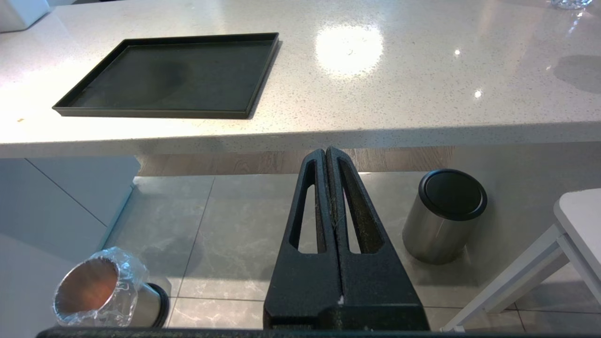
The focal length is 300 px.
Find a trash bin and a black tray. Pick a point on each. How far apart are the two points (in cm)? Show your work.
Trash bin: at (449, 204), depth ≈ 90.9 cm
Black tray: at (190, 76), depth ≈ 54.8 cm
Difference in the image plane ≈ 70.3 cm
Depth difference = 90.9 - 54.8 = 36.1 cm
Straight-line distance = sqrt(difference in the image plane^2 + depth difference^2) = sqrt(70.3^2 + 36.1^2) = 79.0 cm
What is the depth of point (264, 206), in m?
1.315
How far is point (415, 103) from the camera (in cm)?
43.9
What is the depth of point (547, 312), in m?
0.947
